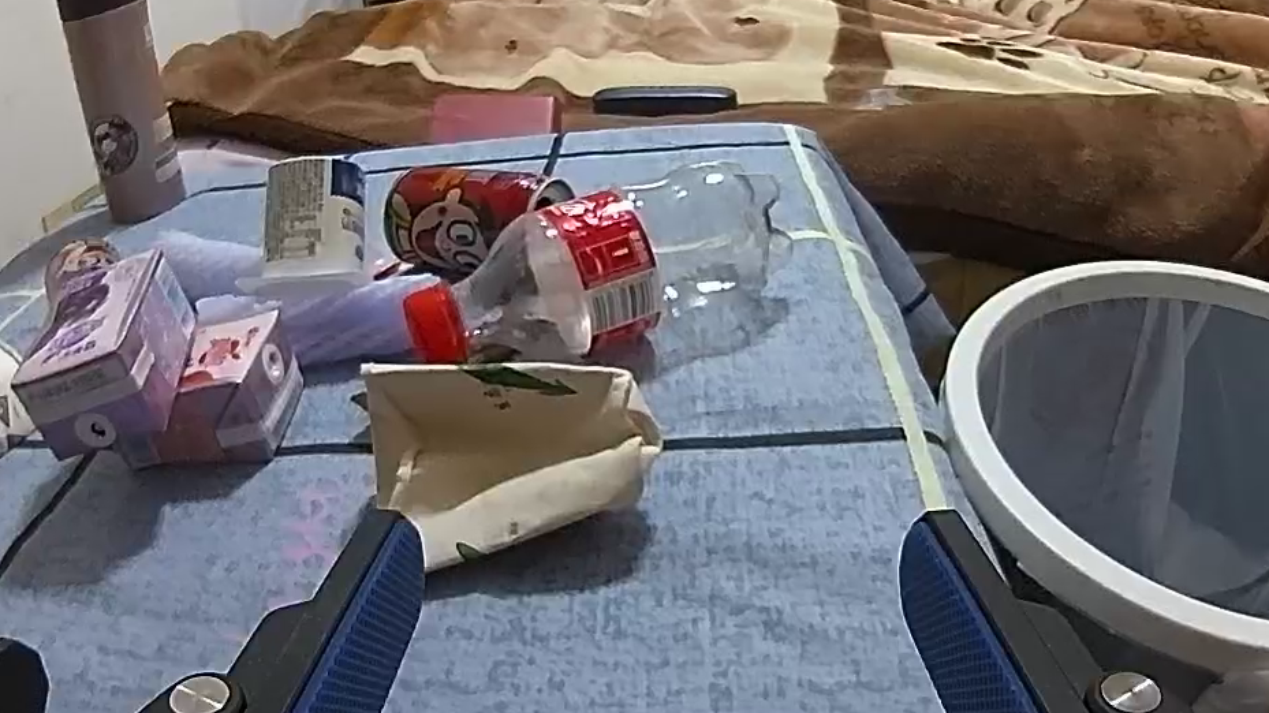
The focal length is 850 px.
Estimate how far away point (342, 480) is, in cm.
27.1
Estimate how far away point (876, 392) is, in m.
0.293
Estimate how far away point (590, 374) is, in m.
0.241
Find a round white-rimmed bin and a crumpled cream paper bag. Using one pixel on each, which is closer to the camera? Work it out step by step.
Round white-rimmed bin: at (1221, 462), depth ≈ 35.3 cm
Crumpled cream paper bag: at (511, 455), depth ≈ 24.6 cm
Comparison: 24.6 < 35.3
Closer: crumpled cream paper bag
